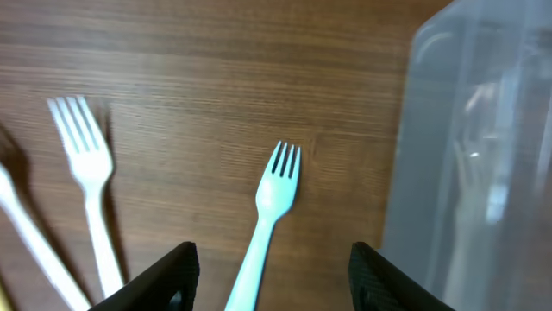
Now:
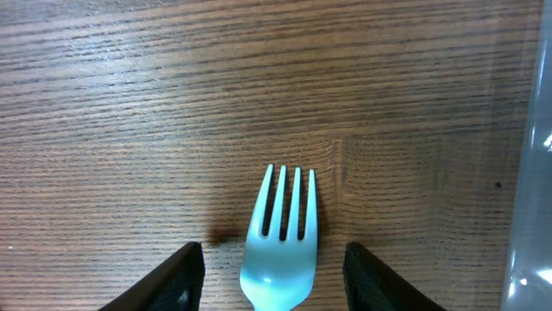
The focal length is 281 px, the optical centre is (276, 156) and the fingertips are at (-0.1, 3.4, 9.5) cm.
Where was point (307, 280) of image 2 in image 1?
[288, 200]
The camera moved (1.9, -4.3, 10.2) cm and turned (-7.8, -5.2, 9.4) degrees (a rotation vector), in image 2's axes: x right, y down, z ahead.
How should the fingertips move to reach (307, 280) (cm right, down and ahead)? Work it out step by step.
Same point in image 1: (288, 200)
Lens distortion: small
Without the rotation = (288, 200) rotated by (7.8, 5.2, -9.4) degrees = (317, 157)
Shift in y = 157 - 280 = -123 px
Pixels from centre = 157 - 156 = 1 px
Depth = (focal length * move down - pixels from centre * move ahead) / shift = (281 * (-4.3) - 1 * 10.2) / (-123) = (-1208.3 - 10.2) / (-123) = -1218.5 / (-123) = 9.9 cm
Right of the camera = (x - centre x) * depth / focal length = (307 - 276) * 9.9 / 281 = 1.1 cm
Down from the camera = (y - centre y) * depth / focal length = (280 - 156) * 9.9 / 281 = 4.4 cm
Offset = (right, down, depth) - fingertips = (1.1, 4.4, 9.9) - (-0.1, 3.4, 9.5) = (1.2, 1.0, 0.4) cm
Between the fingers? maybe
